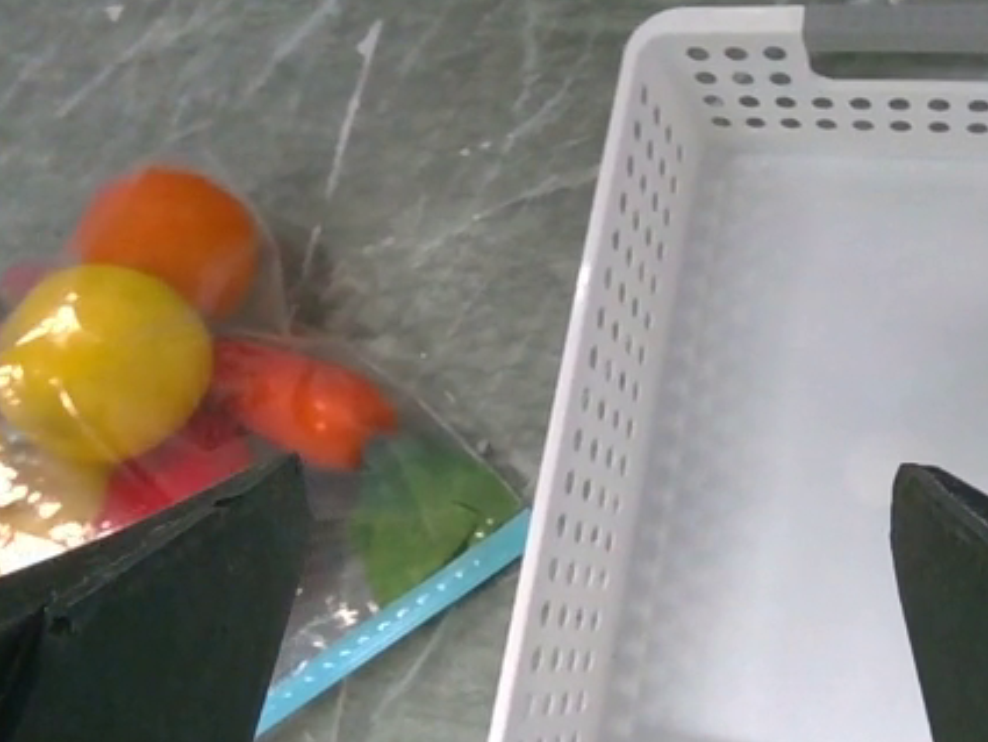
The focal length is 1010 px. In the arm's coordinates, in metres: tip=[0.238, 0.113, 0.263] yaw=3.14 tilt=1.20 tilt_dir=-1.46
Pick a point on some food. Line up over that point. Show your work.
Food: at (166, 226)
Going straight down, the gripper lands at: (822, 602)
Offset right in the image ≈ -0.255 m
Offset up in the image ≈ 0.155 m
Image right, in the arm's axes = (cos(yaw), sin(yaw)) = (cos(3.14), sin(3.14)) = (-1.000, 0.002)
Image up, in the arm's axes = (-sin(yaw), cos(yaw)) = (-0.002, -1.000)
Move = offset right * image right + offset up * image up = -0.255 * (-1.000, 0.002) + 0.155 * (-0.002, -1.000) = (0.255, -0.156) m
Goal = tip + move = (0.238, 0.113) + (0.255, -0.156) = (0.493, -0.043) m
Distance to move = sqrt(0.255^2 + (-0.156)^2) = 0.299 m
Already lined up (within 0.02 m)? 0.299 >= 0.02, so no
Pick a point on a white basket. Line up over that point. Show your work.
White basket: at (919, 268)
Going straight down, the gripper lands at: (822, 602)
Offset right in the image ≈ 0.046 m
Offset up in the image ≈ 0.129 m
Image right, in the arm's axes = (cos(yaw), sin(yaw)) = (cos(3.14), sin(3.14)) = (-1.000, 0.002)
Image up, in the arm's axes = (-sin(yaw), cos(yaw)) = (-0.002, -1.000)
Move = offset right * image right + offset up * image up = 0.046 * (-1.000, 0.002) + 0.129 * (-0.002, -1.000) = (-0.046, -0.129) m
Goal = tip + move = (0.238, 0.113) + (-0.046, -0.129) = (0.192, -0.016) m
Distance to move = sqrt((-0.046)^2 + (-0.129)^2) = 0.137 m
Already lined up (within 0.02 m)? 0.137 >= 0.02, so no
